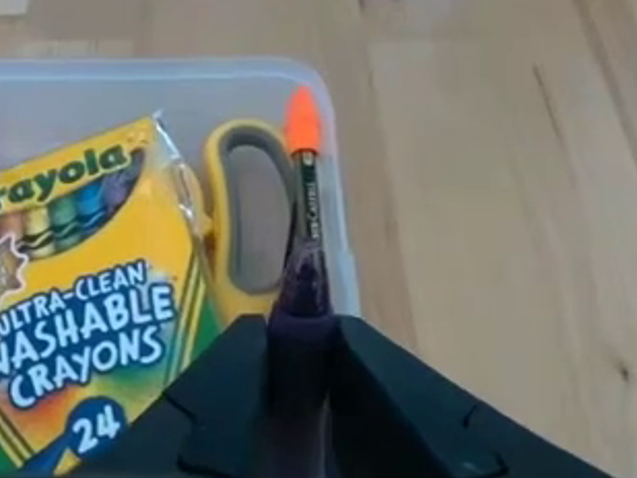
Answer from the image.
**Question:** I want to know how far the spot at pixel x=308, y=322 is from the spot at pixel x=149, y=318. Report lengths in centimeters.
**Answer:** ~8.0cm

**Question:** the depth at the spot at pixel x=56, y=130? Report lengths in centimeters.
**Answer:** ~22.0cm

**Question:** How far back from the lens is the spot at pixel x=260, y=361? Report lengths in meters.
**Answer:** ~0.086m

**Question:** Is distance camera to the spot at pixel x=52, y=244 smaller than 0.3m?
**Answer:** Yes

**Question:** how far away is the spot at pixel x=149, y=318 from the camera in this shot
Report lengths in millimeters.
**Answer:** ~166mm

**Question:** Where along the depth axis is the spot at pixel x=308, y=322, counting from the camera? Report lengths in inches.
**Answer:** ~3.9in

